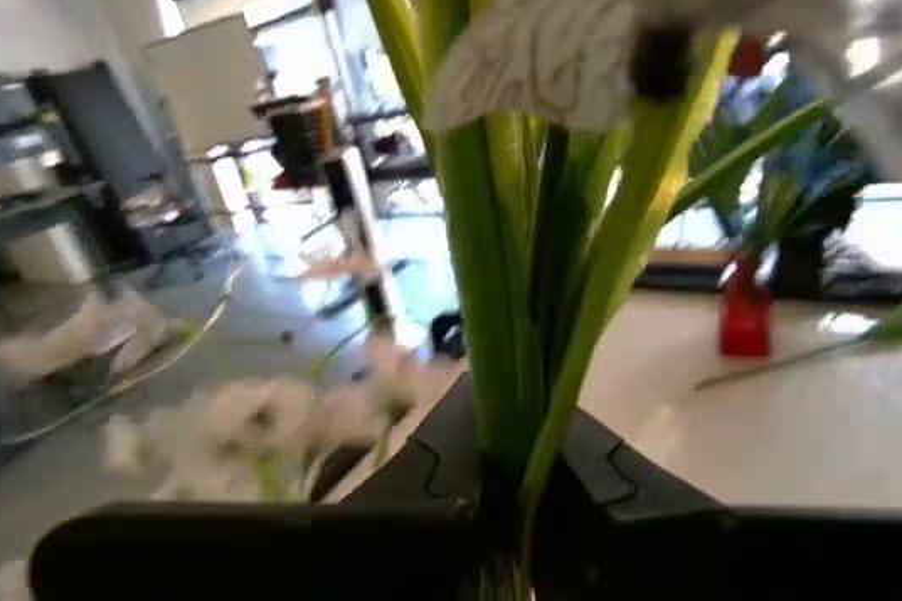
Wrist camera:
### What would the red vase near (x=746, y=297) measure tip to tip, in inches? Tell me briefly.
That's around 4.3 inches.

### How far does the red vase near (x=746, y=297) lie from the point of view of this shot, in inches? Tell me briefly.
Depth: 22.5 inches.

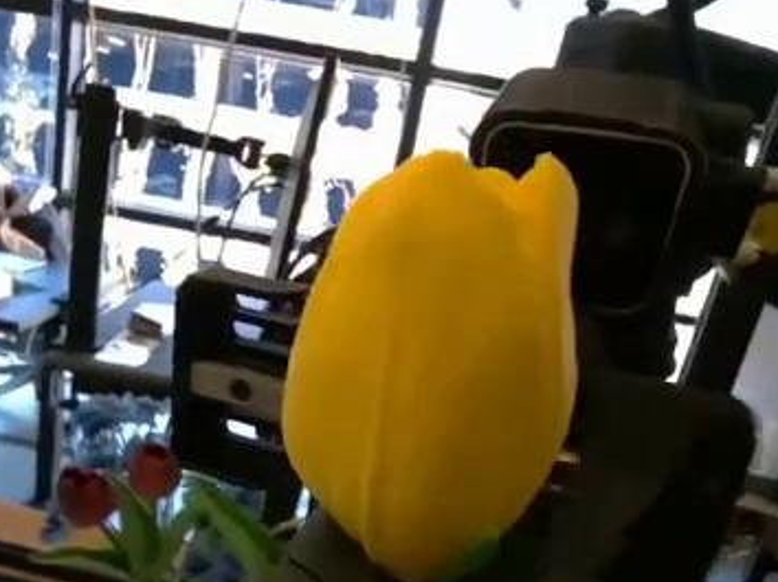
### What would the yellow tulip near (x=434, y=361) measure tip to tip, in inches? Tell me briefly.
That's around 1.8 inches.

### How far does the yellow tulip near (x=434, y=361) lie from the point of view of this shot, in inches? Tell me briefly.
Depth: 2.9 inches.

